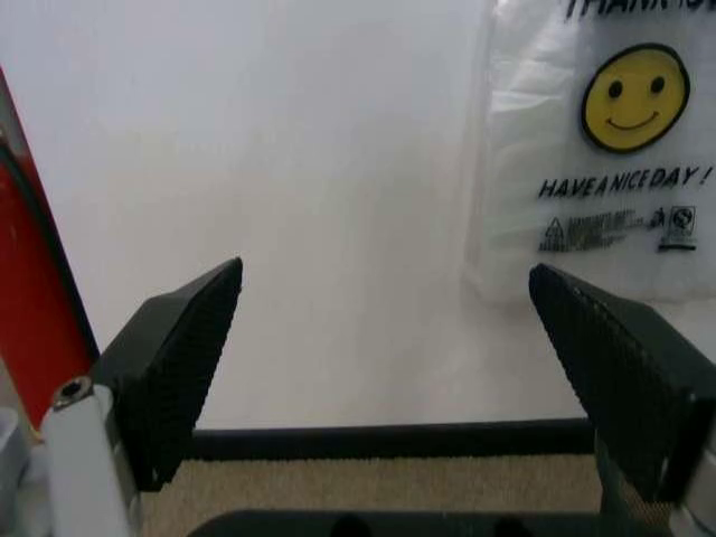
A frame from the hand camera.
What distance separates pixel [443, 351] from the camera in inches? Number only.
21.8
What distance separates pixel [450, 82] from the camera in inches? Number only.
17.3
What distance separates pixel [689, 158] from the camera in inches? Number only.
17.0
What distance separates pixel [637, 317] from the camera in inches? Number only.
3.5
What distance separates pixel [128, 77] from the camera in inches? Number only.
18.2
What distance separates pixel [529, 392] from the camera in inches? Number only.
22.3
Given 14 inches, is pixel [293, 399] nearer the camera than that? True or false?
false
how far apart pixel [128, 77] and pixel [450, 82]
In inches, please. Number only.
16.1
